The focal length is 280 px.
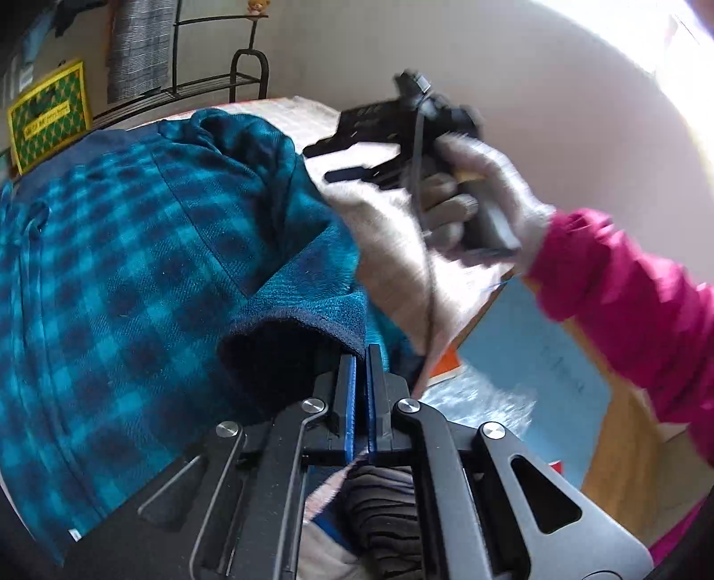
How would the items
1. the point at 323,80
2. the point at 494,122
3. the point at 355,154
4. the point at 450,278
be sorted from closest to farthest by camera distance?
the point at 450,278
the point at 355,154
the point at 494,122
the point at 323,80

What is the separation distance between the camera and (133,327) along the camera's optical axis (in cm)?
14.6

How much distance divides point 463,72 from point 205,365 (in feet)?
3.452

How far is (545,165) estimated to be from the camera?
68.7 cm

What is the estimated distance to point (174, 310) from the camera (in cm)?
16.3

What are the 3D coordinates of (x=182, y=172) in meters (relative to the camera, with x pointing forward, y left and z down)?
(0.250, 0.203, -0.126)

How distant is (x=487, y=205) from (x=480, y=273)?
153mm

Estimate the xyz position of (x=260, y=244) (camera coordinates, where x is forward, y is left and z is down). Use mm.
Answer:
(214, 81, -31)

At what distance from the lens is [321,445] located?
64mm

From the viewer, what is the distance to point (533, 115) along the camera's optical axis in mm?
625

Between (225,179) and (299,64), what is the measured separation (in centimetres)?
133.0

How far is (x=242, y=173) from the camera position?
26.5cm

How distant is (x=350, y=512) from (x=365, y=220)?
0.413 metres

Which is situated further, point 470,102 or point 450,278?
point 470,102

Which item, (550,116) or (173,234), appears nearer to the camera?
(173,234)

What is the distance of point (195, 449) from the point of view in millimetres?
53

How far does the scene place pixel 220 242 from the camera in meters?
0.203

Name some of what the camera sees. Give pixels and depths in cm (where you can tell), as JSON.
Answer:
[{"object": "light-blue sheet", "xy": [535, 370], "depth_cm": 64.8}, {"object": "blue-and-navy checked fleece jacket", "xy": [133, 245], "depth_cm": 18.4}, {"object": "navy-edged sleeve cuff", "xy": [304, 312]}]
